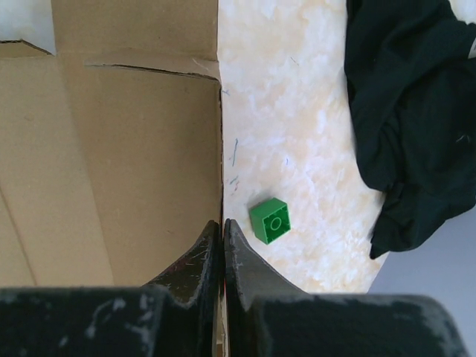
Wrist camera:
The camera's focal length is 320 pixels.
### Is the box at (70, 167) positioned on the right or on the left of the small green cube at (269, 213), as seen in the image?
left

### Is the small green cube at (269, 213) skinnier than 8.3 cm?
yes

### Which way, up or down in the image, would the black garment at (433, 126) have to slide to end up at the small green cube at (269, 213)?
down

